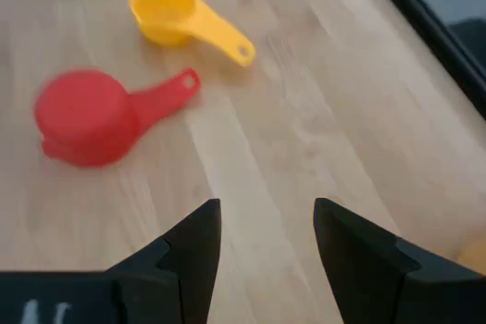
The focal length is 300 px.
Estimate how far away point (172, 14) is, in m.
0.31
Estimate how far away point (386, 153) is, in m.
0.28
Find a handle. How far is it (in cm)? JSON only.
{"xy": [158, 101], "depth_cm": 27.1}
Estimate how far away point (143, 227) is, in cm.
23.1
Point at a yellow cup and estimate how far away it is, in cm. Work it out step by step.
Pixel: (175, 17)
Edges: (131, 6), (241, 34)
Size in the image = √((241 - 131)² + (34 - 6)²) = 114 px
Actual size ≈ 10.9 cm
Distance = focal length × actual size / size in the image = 300 × 10.9 / 114 = 28.7 cm
